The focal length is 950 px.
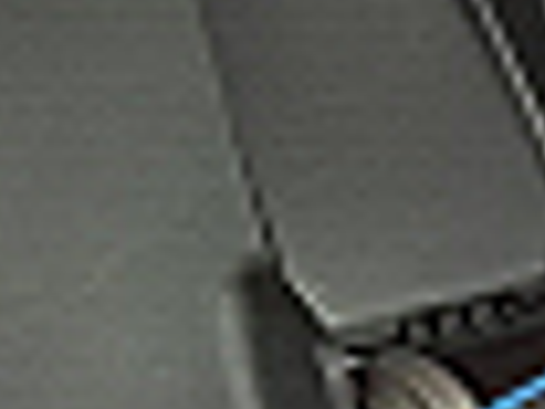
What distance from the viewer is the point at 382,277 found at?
1.581ft

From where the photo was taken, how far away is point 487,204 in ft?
1.691

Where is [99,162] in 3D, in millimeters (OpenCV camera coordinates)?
(-80, -19, 431)

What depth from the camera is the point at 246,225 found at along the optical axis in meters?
0.440

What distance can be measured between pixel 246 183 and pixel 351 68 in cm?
11.1

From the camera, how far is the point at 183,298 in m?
0.423

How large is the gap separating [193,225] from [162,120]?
53mm

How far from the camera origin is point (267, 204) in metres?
0.479

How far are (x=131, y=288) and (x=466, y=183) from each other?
196 mm

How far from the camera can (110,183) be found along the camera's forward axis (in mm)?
430

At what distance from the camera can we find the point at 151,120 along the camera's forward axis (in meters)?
0.443

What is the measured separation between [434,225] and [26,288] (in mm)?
213

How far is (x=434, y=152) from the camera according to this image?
51.7cm

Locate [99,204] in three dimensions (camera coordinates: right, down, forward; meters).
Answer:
(-0.079, 0.000, 0.426)

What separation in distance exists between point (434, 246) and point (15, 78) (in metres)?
0.226

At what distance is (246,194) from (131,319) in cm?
8.1

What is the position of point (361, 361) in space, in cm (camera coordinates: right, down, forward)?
(3.5, 6.4, 39.5)

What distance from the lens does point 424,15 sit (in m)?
0.545
